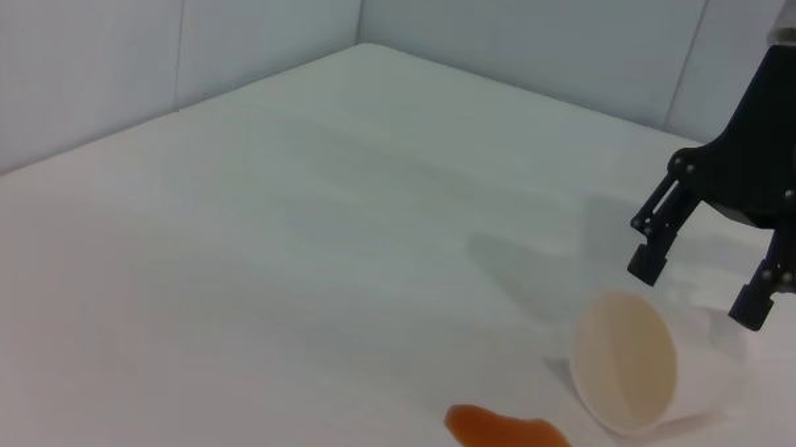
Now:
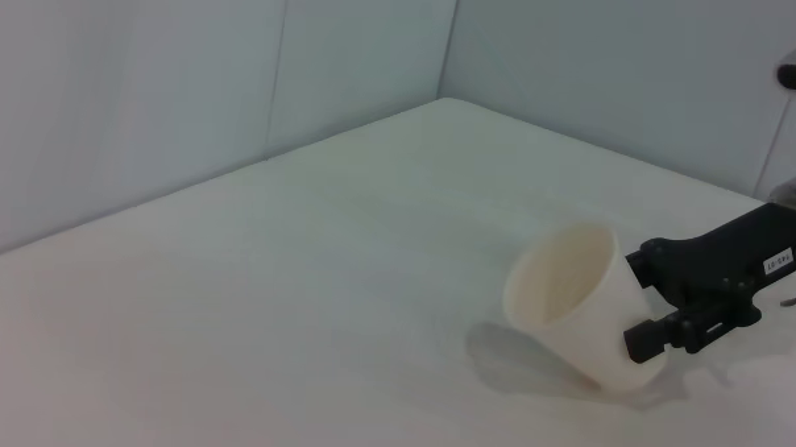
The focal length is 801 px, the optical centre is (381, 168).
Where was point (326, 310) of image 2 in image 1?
[240, 257]
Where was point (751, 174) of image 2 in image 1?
[662, 107]
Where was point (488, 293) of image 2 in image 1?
[405, 232]
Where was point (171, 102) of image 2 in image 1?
[68, 52]
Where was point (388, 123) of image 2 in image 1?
[305, 70]
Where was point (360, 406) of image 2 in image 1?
[275, 348]
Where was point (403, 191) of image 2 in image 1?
[321, 137]
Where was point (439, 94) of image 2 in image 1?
[357, 40]
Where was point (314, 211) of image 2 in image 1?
[228, 160]
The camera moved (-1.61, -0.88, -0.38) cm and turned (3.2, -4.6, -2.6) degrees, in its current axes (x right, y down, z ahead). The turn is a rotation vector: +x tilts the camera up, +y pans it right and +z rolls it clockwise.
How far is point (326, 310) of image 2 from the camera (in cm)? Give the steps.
Match in image 1: (240, 257)
Lens distortion: small
Without the rotation = (240, 257) rotated by (-3.2, 4.6, 2.6) degrees = (300, 296)
Parallax in x = 300 - 326 = -26 px
Pixels from centre = 300 - 381 = -81 px
Depth = (focal length * move right - pixels from centre * move ahead) / parallax = (801 * (-1.61) - (-81) * (-0.38)) / (-26) = (-1289.61 - 30.78) / (-26) = -1320.39 / (-26) = 50.8 cm
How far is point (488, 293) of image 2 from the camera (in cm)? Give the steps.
Match in image 1: (405, 232)
Lens distortion: small
Without the rotation = (405, 232) rotated by (-3.2, 4.6, 2.6) degrees = (466, 280)
Parallax in x = 466 - 488 = -22 px
Pixels from centre = 466 - 381 = 85 px
Depth = (focal length * move right - pixels from centre * move ahead) / parallax = (801 * (-1.61) - 85 * (-0.38)) / (-22) = (-1289.61 - (-32.3)) / (-22) = -1257.31 / (-22) = 57.2 cm
